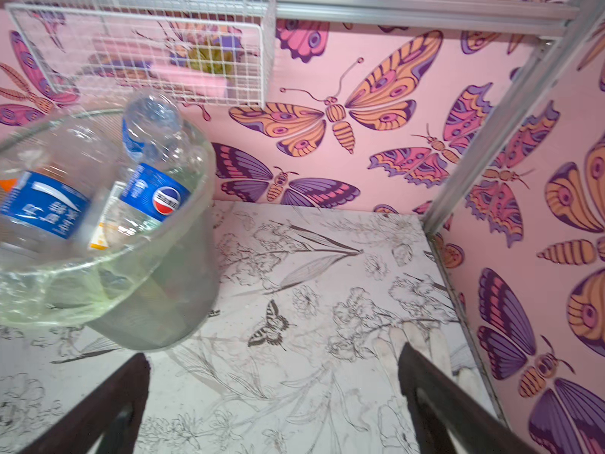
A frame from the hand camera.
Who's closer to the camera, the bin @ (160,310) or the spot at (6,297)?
The spot at (6,297).
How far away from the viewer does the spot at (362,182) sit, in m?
Approx. 0.619 meters.
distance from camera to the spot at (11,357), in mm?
Approx. 366 millimeters.
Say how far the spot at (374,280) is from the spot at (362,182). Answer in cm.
Approx. 21.1 centimeters.
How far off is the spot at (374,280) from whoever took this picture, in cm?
Approx. 55.6 centimeters.
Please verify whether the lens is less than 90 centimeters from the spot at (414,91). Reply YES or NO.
YES.
